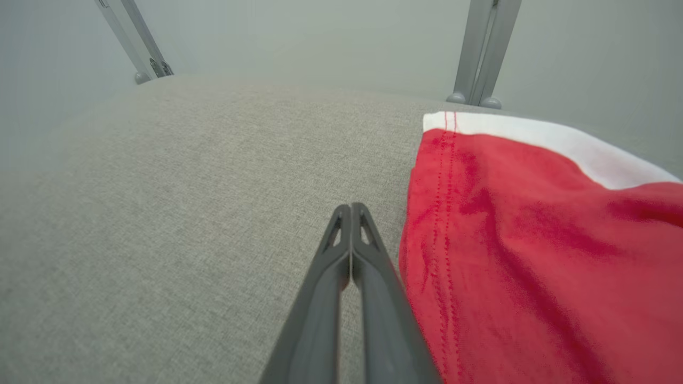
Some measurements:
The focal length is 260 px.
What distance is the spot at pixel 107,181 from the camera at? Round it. 23 cm
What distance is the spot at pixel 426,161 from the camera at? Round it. 13 cm
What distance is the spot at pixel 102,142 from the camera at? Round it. 29 cm
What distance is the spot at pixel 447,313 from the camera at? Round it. 10 cm
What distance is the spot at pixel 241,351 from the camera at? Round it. 12 cm
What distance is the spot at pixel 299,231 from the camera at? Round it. 17 cm
